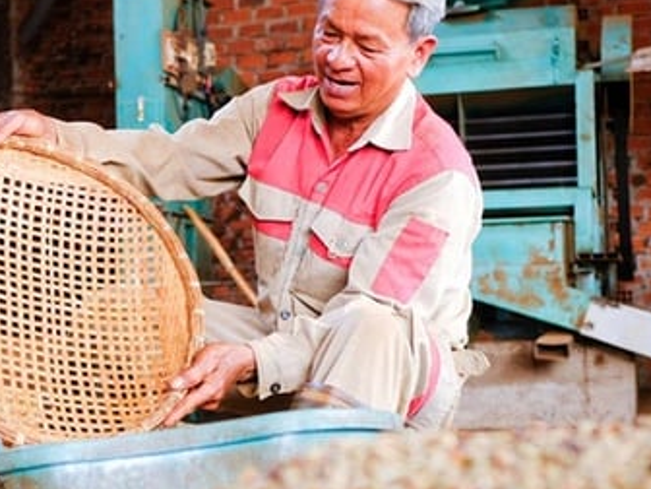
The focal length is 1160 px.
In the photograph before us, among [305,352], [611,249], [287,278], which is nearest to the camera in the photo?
[305,352]

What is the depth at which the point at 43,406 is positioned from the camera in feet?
5.73

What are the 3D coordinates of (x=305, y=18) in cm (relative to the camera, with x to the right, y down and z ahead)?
(-11, -117, 604)

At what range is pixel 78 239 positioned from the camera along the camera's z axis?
1.93m

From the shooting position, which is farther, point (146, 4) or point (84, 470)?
point (146, 4)

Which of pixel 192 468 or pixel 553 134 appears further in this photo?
pixel 553 134

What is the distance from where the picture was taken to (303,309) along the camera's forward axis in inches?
79.5

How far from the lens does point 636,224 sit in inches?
222

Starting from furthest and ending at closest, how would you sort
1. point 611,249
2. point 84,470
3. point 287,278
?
point 611,249
point 287,278
point 84,470

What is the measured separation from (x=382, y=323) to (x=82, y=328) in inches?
20.1

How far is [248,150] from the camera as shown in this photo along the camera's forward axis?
216 cm

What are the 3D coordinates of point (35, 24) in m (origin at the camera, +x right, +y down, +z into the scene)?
(-1.65, -1.25, 6.52)

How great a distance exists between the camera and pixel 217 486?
4.02 ft

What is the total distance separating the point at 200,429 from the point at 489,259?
248 cm

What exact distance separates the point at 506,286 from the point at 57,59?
3.79 m

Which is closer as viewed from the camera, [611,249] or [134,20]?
[134,20]

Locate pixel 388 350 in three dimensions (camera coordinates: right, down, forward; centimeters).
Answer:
(9, 15, 166)

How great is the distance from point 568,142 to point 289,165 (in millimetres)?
1890

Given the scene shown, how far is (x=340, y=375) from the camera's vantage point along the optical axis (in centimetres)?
163

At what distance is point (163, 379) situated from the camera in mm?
1806

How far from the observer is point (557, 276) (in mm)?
3580

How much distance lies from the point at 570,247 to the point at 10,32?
13.6 feet

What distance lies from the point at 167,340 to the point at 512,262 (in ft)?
6.31
